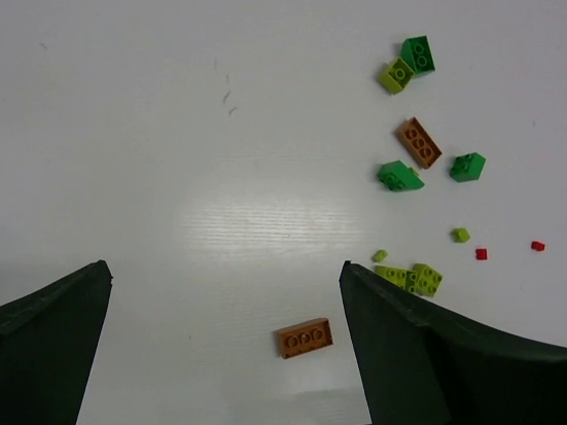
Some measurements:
| the brown-orange brick at (x=305, y=338) span across | 3.5 cm |
